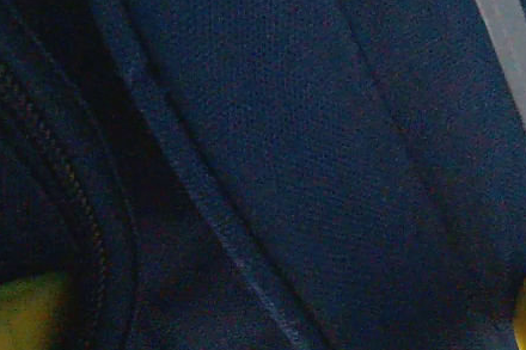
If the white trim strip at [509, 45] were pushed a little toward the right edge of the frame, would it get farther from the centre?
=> yes
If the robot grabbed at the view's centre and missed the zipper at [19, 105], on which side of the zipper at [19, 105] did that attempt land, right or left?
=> right
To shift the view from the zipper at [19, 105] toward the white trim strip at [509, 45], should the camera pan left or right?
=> right
